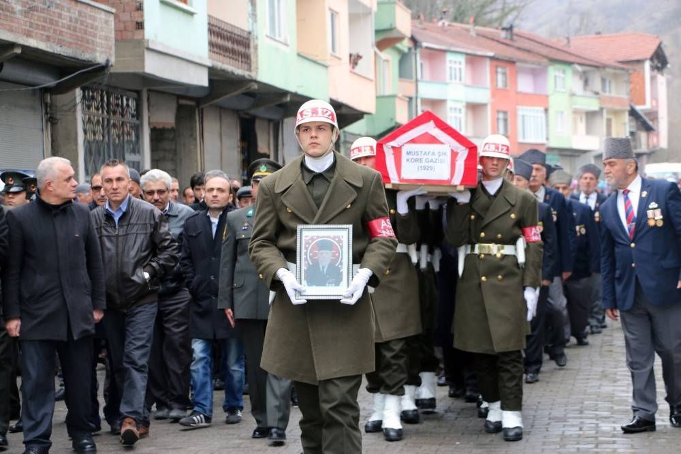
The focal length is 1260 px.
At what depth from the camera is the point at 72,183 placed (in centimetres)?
928

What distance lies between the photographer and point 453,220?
1006cm

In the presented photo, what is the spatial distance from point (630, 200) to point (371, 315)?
144 inches

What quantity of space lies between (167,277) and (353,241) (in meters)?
4.11

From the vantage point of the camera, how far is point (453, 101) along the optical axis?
72.8m

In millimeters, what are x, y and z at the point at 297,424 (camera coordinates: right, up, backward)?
(-368, -1677, -10734)

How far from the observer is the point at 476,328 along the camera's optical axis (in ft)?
33.1

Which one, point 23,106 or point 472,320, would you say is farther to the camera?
point 23,106

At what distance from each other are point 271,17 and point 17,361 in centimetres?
1556

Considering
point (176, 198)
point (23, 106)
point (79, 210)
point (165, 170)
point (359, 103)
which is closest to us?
point (79, 210)

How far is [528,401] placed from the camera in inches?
465

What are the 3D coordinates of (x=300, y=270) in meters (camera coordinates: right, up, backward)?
(-0.22, -0.24, -6.91)

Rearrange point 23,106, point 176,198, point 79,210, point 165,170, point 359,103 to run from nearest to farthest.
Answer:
1. point 79,210
2. point 176,198
3. point 23,106
4. point 165,170
5. point 359,103

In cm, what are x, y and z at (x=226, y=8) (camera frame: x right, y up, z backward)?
(-222, 425, -2459)

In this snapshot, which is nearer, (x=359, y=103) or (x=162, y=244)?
(x=162, y=244)

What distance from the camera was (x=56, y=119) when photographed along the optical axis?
62.9ft

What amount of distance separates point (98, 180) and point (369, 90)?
74.7 feet

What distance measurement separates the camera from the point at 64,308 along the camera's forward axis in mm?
9125

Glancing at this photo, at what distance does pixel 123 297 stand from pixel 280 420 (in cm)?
155

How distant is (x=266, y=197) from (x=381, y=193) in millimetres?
656

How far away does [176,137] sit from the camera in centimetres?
2461

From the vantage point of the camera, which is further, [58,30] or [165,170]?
[165,170]

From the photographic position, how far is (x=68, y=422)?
9367mm
